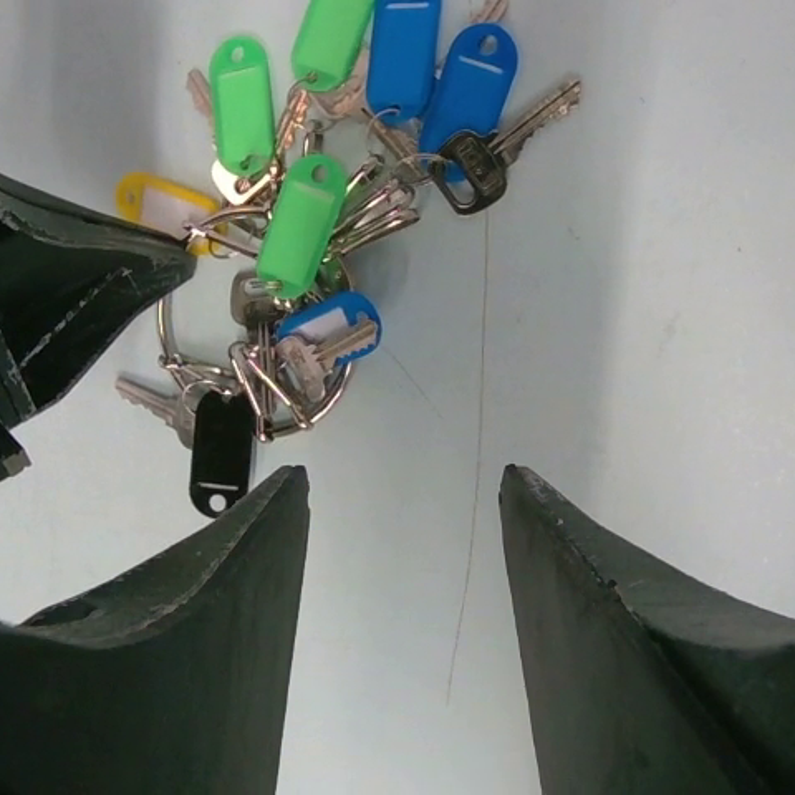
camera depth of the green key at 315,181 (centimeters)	23.1
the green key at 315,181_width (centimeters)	2.0
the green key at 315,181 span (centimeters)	4.8
